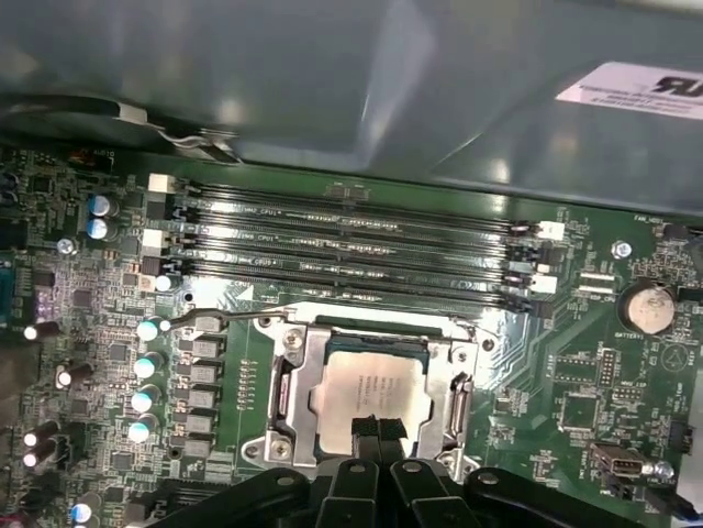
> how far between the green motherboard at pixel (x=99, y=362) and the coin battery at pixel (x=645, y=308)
9.1 in.
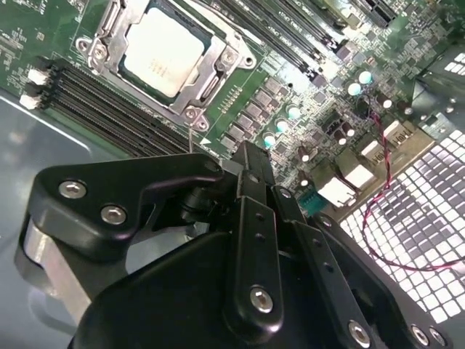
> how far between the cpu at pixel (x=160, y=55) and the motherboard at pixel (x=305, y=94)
4.0 in.
